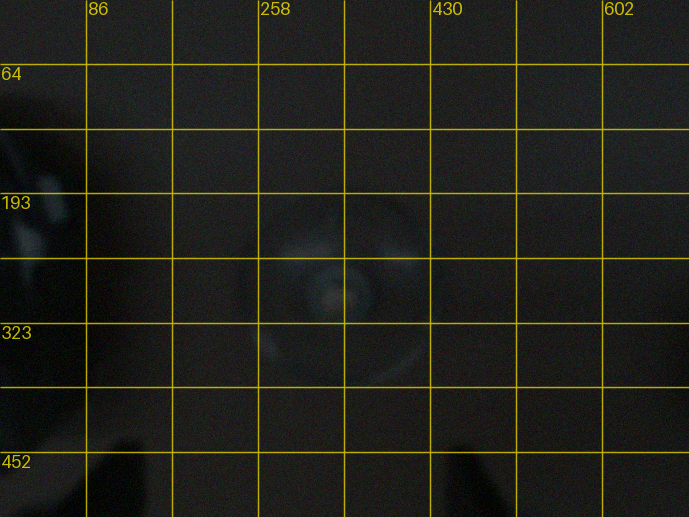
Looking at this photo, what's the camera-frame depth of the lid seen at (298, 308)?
Depth: 0.611m.
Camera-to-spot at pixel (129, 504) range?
Depth: 0.136m.
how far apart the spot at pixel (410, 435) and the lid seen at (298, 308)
The distance is about 0.216m.
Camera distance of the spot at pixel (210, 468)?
The camera is 0.654m from the spot at pixel (210, 468).
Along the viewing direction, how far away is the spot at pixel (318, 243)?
Its depth is about 0.596m.
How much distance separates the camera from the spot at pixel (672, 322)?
It's roughly 0.612m from the lens.
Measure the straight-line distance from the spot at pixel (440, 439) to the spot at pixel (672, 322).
About 0.308m.
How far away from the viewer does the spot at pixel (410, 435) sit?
I'd estimate 0.642m.
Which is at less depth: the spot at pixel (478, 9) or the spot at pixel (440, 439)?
the spot at pixel (478, 9)
